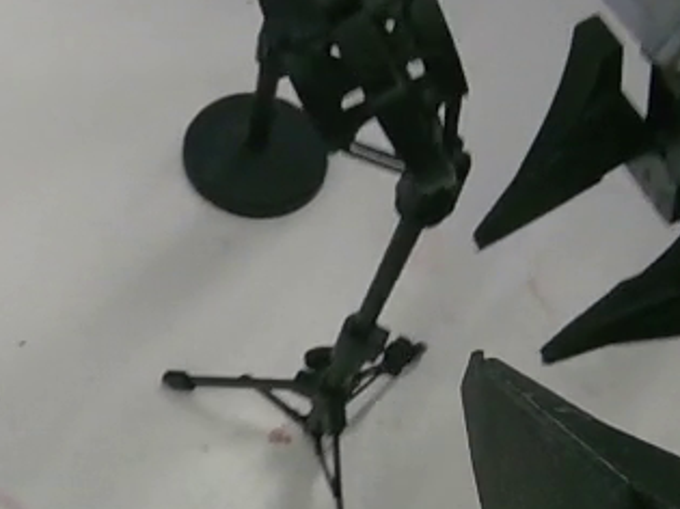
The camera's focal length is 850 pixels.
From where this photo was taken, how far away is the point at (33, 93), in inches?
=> 26.2 in
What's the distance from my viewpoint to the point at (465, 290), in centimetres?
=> 64.7 cm
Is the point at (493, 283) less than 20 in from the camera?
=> nope
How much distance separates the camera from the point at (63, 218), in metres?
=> 0.611 m
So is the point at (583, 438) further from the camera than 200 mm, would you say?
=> nope
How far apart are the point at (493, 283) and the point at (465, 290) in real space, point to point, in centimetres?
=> 2.4 cm
